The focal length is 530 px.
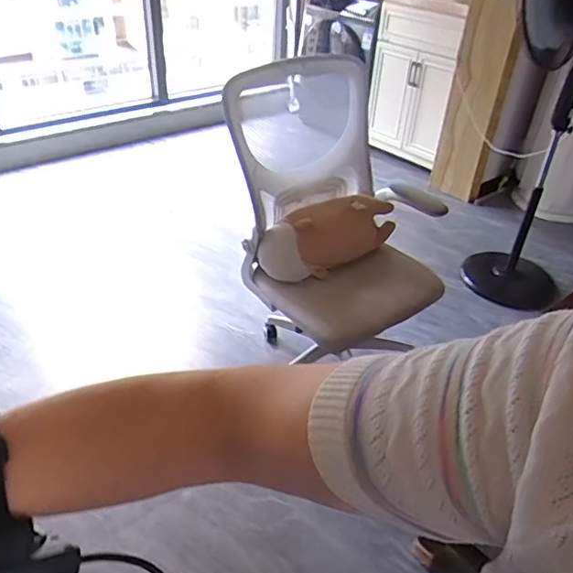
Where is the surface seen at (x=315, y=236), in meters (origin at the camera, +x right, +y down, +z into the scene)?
(0.081, -0.140, 1.499)

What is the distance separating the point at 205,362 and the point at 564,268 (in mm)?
1728

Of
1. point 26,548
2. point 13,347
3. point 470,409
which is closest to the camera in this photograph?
point 470,409

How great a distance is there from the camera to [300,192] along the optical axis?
5.184 ft

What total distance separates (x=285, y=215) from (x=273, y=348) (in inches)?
18.51

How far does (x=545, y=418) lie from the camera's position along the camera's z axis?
0.178 meters

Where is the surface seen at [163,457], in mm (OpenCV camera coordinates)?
(-67, 92, 289)

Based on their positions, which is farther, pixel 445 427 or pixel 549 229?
pixel 549 229

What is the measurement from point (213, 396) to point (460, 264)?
2135 millimetres

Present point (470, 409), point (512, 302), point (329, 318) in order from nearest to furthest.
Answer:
point (470, 409), point (329, 318), point (512, 302)

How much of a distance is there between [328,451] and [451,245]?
2369 millimetres

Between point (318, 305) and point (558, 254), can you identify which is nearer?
point (318, 305)

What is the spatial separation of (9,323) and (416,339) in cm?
141.1

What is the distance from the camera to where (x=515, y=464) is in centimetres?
19.0

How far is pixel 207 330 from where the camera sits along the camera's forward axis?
177.2cm

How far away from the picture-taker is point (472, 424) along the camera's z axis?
20.2cm

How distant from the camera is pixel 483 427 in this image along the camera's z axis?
20.1cm

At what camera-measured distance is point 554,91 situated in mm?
1785

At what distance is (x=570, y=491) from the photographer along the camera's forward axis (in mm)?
176

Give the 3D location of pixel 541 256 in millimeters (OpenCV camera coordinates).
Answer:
(1161, -136, 2435)

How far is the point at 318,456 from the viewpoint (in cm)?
24.1

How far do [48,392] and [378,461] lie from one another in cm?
160.8

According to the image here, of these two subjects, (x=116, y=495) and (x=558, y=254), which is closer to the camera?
(x=116, y=495)
